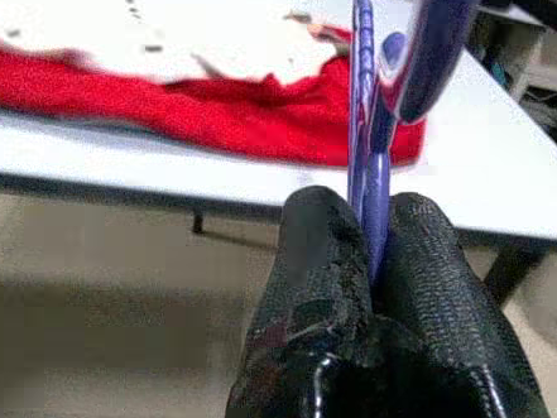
Question: How far into the scene is the surface at <179, 124>, counting from the camera? (in cm) Reply in plain English.
Answer: Its depth is about 34.9 cm.

Question: By how much does the camera's distance to the surface at <490, 96> exceed its distance to the surface at <35, 52>? (in cm) Reply in plain English.
Answer: The gap is 19.8 cm.

Question: Tell me the distance between the surface at <243, 8> and the surface at <490, 96>. (in cm) Reply in plain English.
Answer: ~30.0 cm

Question: The surface at <19, 185> is how far from the camera? (in cm) Reply in plain English.
Answer: The depth is 30.3 cm.

Question: Which one's further back, the surface at <499, 11> or the surface at <243, 8>? Reply in plain English.
Answer: The surface at <499, 11> is more distant.

Question: how far the surface at <35, 52> from the surface at <19, 185>
(in cm) Reply in plain English.
Answer: Somewhere around 12.7 cm.

Question: The surface at <268, 308> is less than 5 cm from camera, true?
Answer: no

